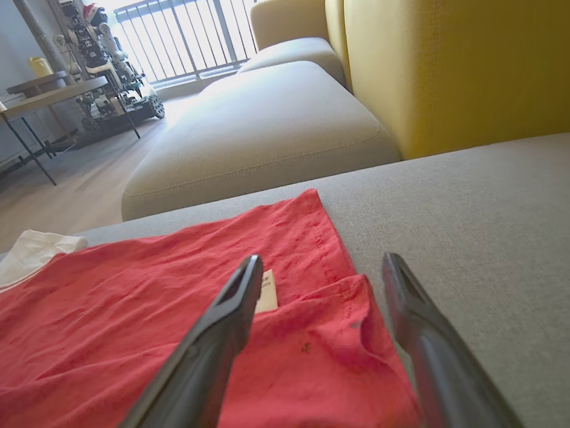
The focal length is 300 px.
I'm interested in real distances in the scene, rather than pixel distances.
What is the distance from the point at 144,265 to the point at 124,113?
112.92 inches

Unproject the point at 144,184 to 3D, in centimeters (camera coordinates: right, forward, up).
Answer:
(-26.8, 61.0, 5.6)

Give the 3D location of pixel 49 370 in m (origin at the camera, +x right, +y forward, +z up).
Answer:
(-0.152, 0.196, -0.101)

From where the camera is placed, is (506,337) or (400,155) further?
(400,155)

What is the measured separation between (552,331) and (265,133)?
1.840ft

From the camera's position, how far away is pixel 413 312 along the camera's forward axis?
0.078 m

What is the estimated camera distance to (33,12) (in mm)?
2771

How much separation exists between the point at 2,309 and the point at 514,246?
15.95 inches

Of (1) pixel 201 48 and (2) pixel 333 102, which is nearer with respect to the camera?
(2) pixel 333 102

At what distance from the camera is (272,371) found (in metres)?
0.157

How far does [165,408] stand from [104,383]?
15.1 centimetres

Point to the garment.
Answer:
(141, 310)

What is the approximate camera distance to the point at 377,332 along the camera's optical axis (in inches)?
6.08

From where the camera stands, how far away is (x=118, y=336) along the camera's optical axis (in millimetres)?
209

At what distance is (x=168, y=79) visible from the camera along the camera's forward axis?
377.7cm

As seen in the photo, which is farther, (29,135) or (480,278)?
(29,135)

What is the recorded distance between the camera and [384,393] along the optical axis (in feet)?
0.430

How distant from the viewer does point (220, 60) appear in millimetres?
3651

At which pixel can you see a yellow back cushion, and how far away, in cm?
(474, 62), 43.0 cm
